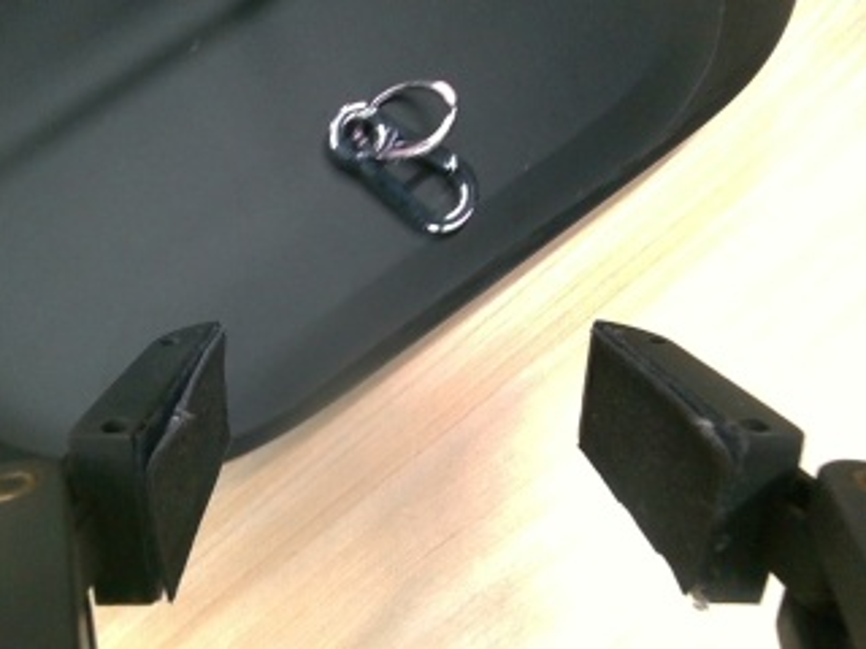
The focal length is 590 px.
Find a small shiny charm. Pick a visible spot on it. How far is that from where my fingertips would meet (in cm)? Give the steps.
Where the fingertips would meet: at (399, 363), depth ≈ 11.4 cm
Small shiny charm: at (372, 147), depth ≈ 17.5 cm
Ahead = object depth − fingertip depth = 17.5 − 11.4 = 6.1 cm
Right of the fingertips ≈ -0.3 cm
Down from the fingertips ≈ -6.0 cm
Distance = √(ahead² + right² + down²) = √(6.1² + (-0.3)² + (-6.0)²) = 8.6 cm
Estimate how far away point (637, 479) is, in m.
0.087
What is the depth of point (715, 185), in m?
0.197
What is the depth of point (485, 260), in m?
0.178
